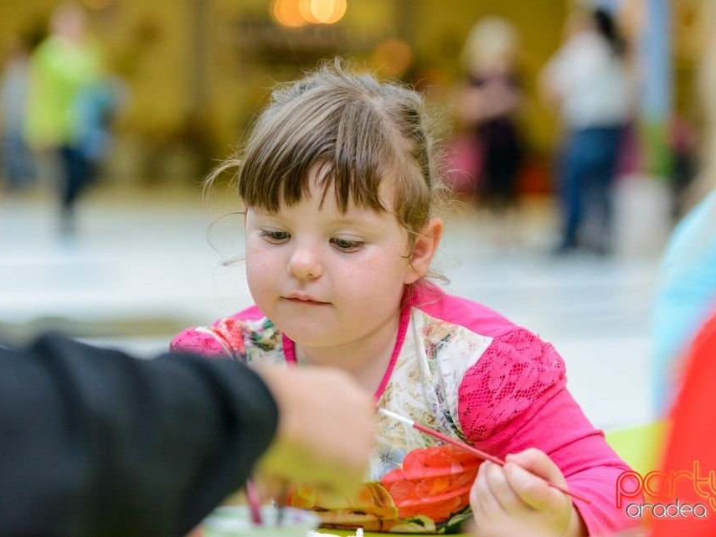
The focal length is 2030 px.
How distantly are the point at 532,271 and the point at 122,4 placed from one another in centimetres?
2138

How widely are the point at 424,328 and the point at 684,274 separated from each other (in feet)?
4.10

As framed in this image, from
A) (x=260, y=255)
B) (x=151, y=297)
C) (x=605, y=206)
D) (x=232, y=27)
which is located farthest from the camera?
(x=232, y=27)

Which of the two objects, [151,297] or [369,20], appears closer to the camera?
[151,297]

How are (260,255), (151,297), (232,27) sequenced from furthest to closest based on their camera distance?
(232,27)
(151,297)
(260,255)

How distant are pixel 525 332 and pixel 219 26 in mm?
31473

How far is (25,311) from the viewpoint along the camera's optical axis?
9.70 metres

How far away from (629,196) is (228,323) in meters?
14.1

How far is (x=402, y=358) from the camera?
303 centimetres

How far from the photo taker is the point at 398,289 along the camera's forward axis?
2983 mm

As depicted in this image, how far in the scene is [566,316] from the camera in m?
9.82

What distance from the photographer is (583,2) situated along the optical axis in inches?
656

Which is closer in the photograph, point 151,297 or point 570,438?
point 570,438

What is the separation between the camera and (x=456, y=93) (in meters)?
26.9

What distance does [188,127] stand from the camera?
33.7 meters

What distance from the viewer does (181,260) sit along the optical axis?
14339 millimetres

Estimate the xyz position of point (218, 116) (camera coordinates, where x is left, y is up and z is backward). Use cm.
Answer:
(236, 257, -3440)

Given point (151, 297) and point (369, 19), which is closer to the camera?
point (151, 297)

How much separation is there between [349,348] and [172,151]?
30.8 metres

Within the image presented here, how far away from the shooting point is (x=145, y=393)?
133 centimetres

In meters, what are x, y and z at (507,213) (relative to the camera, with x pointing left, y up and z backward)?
(-1.16, 0.43, -15.77)

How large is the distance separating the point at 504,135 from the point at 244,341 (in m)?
11.9

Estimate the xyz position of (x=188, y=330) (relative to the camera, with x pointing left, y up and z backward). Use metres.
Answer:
(0.26, -0.10, -3.16)
